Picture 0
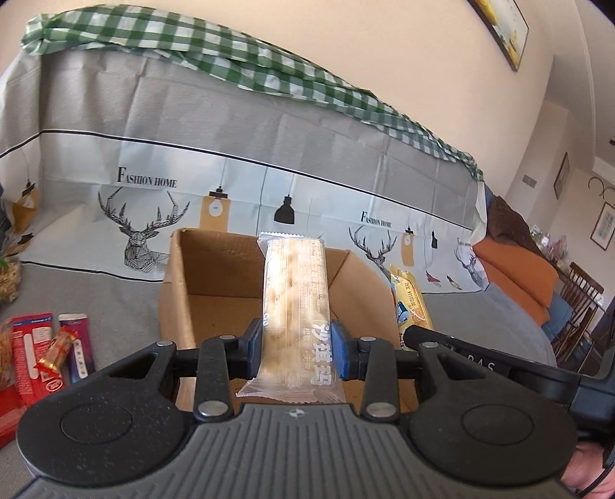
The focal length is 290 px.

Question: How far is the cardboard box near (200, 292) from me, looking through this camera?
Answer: 38.5 centimetres

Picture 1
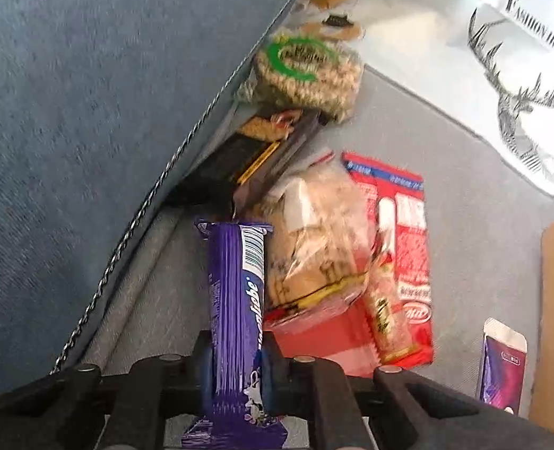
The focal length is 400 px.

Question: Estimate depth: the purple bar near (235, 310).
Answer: 13.9 centimetres

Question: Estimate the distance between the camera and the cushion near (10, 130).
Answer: 7.3 centimetres

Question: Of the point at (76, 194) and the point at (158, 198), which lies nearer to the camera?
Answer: the point at (76, 194)

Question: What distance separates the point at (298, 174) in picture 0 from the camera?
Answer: 65.8 centimetres

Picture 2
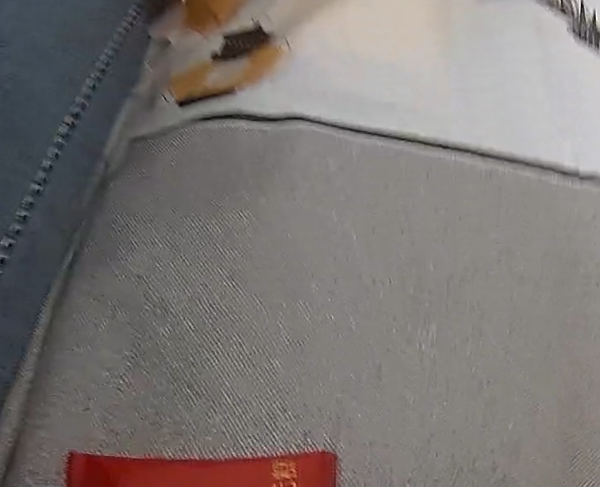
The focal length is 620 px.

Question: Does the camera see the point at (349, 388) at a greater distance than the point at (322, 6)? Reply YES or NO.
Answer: NO

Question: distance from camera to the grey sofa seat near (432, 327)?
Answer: 20.4 centimetres

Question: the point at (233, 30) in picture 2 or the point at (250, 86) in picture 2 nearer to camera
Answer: the point at (250, 86) in picture 2

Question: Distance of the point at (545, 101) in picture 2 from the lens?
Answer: 29.0 centimetres

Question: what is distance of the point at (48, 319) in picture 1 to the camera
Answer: 10.7 centimetres

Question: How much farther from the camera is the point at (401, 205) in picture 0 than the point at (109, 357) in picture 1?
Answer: 68.6 centimetres

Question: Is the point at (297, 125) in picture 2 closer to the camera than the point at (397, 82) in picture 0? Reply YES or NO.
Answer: YES

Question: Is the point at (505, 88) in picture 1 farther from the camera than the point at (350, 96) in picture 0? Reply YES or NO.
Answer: NO

